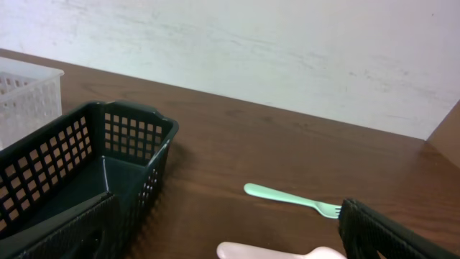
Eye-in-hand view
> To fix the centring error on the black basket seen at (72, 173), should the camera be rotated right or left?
left
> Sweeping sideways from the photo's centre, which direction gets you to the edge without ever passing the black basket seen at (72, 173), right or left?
right
